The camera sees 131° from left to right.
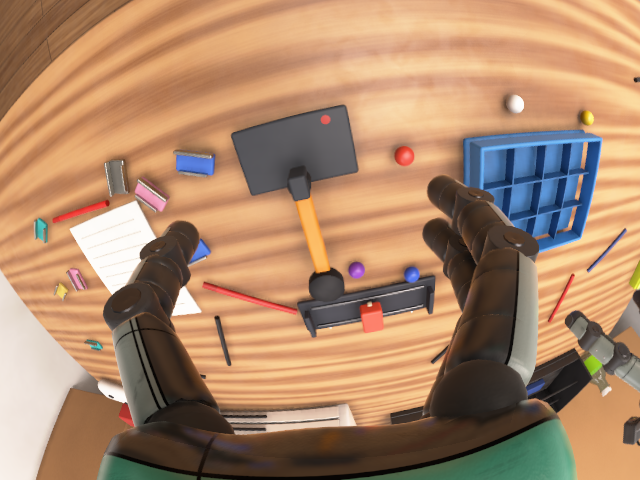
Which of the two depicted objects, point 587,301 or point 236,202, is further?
point 587,301

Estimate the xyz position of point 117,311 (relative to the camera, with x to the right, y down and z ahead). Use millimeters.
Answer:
(-63, 22, 69)

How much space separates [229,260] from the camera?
38.6cm

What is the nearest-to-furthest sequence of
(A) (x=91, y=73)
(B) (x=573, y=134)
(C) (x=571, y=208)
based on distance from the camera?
(A) (x=91, y=73) < (B) (x=573, y=134) < (C) (x=571, y=208)

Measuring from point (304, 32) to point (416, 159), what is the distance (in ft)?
0.635

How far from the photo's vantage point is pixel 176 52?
0.231 metres

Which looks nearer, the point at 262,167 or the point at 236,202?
the point at 262,167

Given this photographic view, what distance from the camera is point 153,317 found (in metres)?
0.070

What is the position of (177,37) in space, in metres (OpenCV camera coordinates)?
(-0.156, -0.222, 0.221)

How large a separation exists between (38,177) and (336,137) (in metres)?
0.489

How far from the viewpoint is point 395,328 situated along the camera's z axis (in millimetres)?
481

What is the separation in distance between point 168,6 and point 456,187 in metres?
0.338

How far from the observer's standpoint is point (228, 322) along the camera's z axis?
0.461 metres

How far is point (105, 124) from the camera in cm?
26.5

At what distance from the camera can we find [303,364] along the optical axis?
0.537 metres

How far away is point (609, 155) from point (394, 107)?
0.438 metres

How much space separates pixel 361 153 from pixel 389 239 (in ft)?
0.419

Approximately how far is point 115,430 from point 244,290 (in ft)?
3.266

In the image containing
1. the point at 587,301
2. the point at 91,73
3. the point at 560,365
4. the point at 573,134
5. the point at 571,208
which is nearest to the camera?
the point at 91,73

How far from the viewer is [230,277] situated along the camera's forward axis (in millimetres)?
403

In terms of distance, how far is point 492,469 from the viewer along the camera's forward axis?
0.067 ft

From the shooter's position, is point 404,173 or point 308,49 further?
point 404,173

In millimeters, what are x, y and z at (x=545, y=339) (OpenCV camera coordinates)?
(642, 283, 577)
